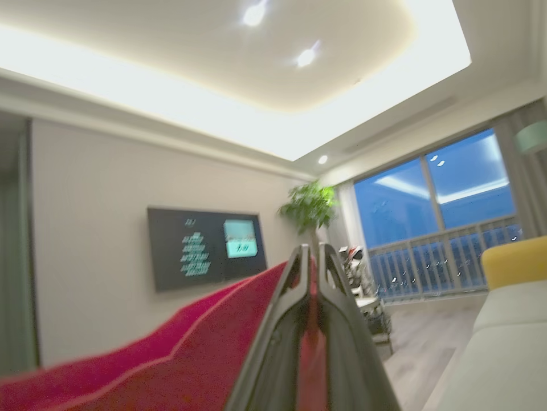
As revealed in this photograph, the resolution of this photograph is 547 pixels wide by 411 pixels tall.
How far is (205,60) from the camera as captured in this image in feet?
7.234

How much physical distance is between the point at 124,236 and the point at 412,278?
2984 mm

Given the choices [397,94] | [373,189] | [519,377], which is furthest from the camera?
[373,189]

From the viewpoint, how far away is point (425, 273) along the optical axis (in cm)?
308.8

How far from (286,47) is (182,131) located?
1.277 metres

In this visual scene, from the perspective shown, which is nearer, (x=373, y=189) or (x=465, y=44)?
(x=465, y=44)

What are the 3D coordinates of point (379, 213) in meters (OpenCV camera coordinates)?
(1.392, 0.103, 3.582)

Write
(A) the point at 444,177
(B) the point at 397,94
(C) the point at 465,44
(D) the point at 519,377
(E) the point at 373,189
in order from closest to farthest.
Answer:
(D) the point at 519,377 < (C) the point at 465,44 < (B) the point at 397,94 < (A) the point at 444,177 < (E) the point at 373,189

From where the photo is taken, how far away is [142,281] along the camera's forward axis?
221.6cm

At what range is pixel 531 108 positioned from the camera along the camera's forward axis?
2.308 metres

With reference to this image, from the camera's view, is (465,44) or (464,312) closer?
(465,44)

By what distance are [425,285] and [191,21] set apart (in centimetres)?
334.5

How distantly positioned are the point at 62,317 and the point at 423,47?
3.185 m

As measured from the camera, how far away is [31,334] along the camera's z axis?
1.751m

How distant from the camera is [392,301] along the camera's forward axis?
336.4cm

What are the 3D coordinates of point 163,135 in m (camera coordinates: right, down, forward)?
(-0.983, -0.639, 2.696)

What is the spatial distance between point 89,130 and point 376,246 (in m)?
3.232

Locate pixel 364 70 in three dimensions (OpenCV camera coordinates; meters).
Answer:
(0.790, -1.165, 2.349)

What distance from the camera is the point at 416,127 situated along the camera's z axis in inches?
119.89

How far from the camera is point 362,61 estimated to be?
7.447ft

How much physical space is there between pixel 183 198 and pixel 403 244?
8.310 feet

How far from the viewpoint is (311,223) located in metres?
3.288

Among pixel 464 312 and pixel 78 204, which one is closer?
pixel 78 204
